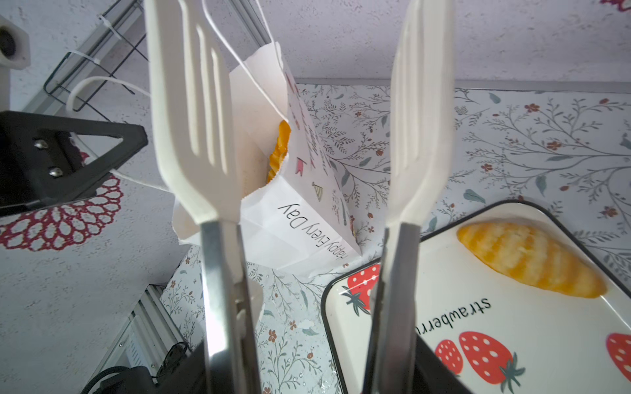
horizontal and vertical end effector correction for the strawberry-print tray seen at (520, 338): 25.5 centimeters right / 18.4 centimeters down
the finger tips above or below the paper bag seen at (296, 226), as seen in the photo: below
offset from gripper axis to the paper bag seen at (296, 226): 1.6 centimeters left / 5.7 centimeters down
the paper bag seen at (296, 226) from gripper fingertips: 15.6 centimeters
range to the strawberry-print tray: 26.9 centimeters
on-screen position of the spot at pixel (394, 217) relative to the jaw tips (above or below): above
